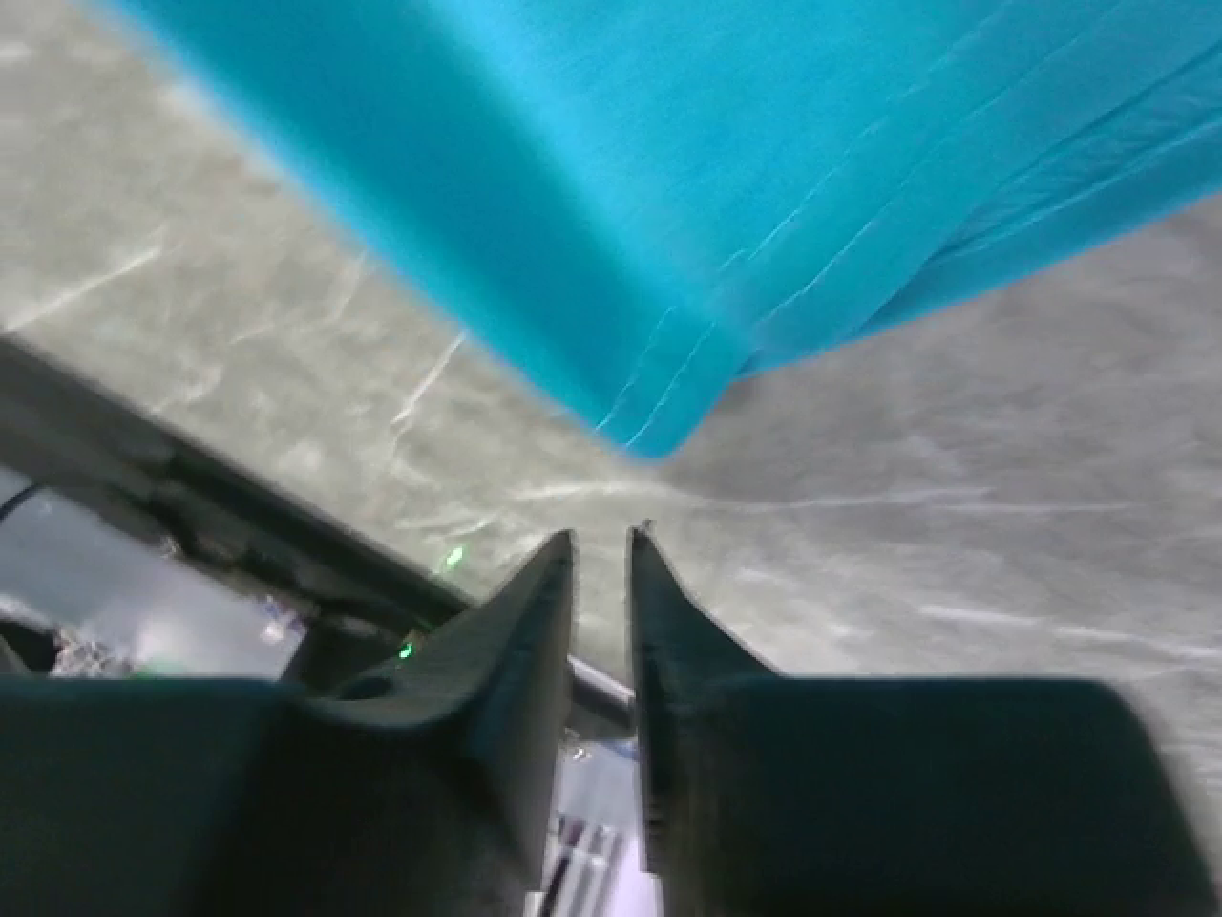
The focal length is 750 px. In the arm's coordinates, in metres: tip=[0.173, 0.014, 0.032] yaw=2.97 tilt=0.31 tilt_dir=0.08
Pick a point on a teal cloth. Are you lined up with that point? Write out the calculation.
Teal cloth: pixel (669, 199)
Where the gripper would land: (633, 455)
Error right in the image ≈ 0.006 m
Error up in the image ≈ 0.067 m
Image right, in the arm's axes = (cos(yaw), sin(yaw)) = (cos(2.97), sin(2.97)) = (-0.985, 0.171)
Image up, in the arm's axes = (-sin(yaw), cos(yaw)) = (-0.171, -0.985)
Move = error right * image right + error up * image up = 0.006 * (-0.985, 0.171) + 0.067 * (-0.171, -0.985) = (-0.017, -0.065) m
Goal = tip + move = (0.173, 0.014) + (-0.017, -0.065) = (0.156, -0.051) m
Length of the move = sqrt((-0.017)^2 + (-0.065)^2) = 0.067 m
Lined up (within 0.02 m)? 0.067 >= 0.02, so no
